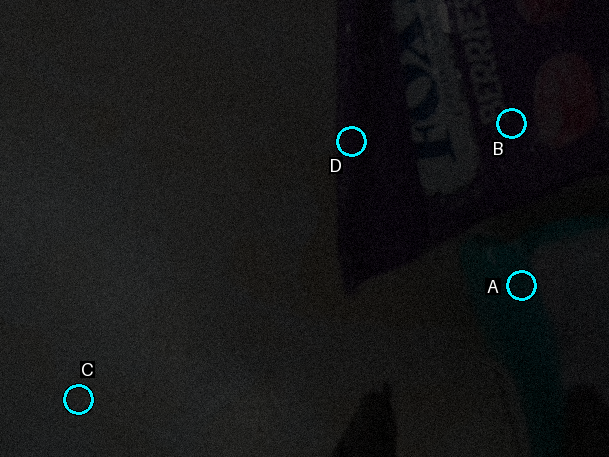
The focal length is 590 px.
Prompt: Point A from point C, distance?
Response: 8.2 cm.

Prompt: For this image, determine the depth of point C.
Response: 13.0 cm.

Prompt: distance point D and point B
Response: 2.7 cm.

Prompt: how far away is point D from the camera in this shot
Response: 10.1 cm.

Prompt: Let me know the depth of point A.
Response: 9.9 cm.

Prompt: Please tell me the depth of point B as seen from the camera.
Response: 9.3 cm.

